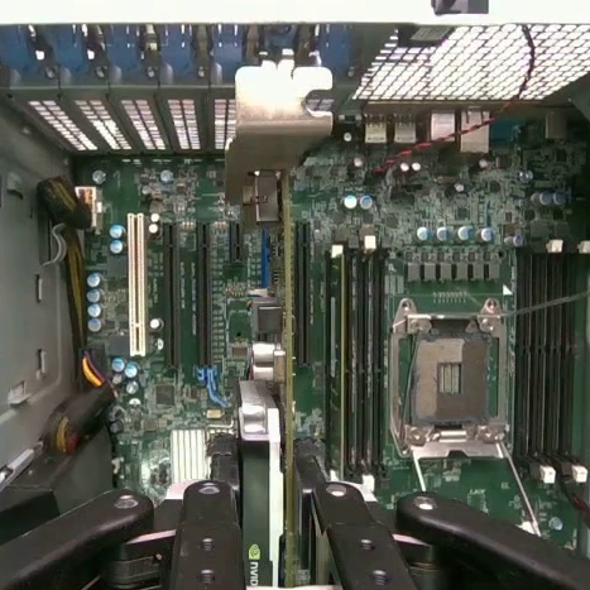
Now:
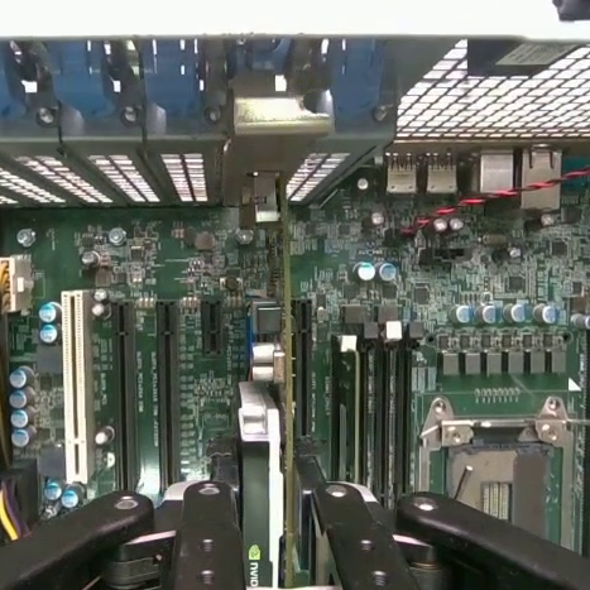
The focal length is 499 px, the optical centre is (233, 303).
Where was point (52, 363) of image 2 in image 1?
[118, 270]
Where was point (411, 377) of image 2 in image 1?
[384, 281]
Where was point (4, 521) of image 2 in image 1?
[88, 374]
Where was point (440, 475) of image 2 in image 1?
[407, 357]
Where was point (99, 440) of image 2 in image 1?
[153, 325]
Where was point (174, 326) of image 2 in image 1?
[209, 242]
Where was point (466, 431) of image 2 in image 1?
[426, 324]
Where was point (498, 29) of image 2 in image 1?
[401, 18]
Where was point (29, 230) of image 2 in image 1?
[101, 172]
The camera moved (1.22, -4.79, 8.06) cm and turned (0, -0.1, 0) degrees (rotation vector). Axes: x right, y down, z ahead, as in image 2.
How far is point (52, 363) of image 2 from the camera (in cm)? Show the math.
Match in image 1: (118, 270)
Lens distortion: small
Corrected for the turn = (118, 270) rotated by (0, 0.1, 0) degrees = (119, 270)
Parallax in y = 270 - 363 = -93 px
Pixels from centre = 270 - 303 = -33 px
Depth = (focal length · move down - pixels from centre · move ahead) / parallax = (499 · (-4.79) - (-33) · 8.06) / (-93) = (-2390.21 - (-265.98)) / (-93) = -2124.23 / (-93) = 22.8 cm
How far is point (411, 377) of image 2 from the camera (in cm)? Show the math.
Match in image 1: (384, 281)
Lens distortion: small
Corrected for the turn = (384, 281) rotated by (0, 0.1, 0) degrees = (385, 281)
Parallax in y = 281 - 377 = -96 px
Pixels from centre = 281 - 303 = -22 px
Depth = (focal length · move down - pixels from centre · move ahead) / parallax = (499 · (-4.79) - (-22) · 8.06) / (-96) = (-2390.21 - (-177.32)) / (-96) = -2212.89 / (-96) = 23.1 cm
